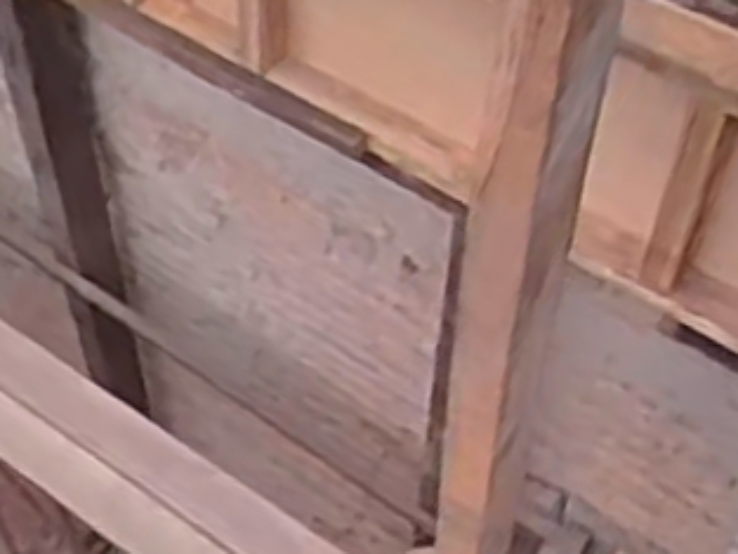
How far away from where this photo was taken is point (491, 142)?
2.933 ft

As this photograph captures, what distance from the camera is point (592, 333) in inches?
82.63

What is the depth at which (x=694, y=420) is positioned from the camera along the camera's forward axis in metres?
2.16

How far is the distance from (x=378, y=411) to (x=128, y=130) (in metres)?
0.77

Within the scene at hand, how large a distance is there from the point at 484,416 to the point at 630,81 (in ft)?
1.50

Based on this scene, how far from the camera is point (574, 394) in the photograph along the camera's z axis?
7.483 ft

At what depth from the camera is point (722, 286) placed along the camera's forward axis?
5.274 feet

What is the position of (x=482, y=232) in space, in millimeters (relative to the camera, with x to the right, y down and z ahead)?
(74, -30, 941)

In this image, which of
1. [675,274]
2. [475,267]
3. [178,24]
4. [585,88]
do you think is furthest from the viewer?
[178,24]

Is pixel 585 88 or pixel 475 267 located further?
pixel 475 267

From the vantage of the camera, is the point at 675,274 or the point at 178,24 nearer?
the point at 675,274

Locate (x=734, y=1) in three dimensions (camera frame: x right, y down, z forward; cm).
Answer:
(36.9, -28.3, 146.6)

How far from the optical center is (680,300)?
1656 millimetres

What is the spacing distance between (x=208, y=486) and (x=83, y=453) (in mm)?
272

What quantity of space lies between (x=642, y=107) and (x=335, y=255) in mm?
1133

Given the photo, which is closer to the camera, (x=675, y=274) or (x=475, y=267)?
(x=475, y=267)

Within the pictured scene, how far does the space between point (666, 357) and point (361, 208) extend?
55.1cm

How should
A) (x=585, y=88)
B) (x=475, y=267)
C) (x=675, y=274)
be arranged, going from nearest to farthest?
(x=585, y=88) → (x=475, y=267) → (x=675, y=274)

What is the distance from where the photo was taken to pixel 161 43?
1909 millimetres

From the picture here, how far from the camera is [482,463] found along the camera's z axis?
3.869 feet

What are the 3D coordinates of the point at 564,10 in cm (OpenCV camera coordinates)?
(10.3, -14.2, 75.3)

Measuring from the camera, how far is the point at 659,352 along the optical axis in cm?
206.2

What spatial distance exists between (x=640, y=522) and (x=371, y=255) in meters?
0.64
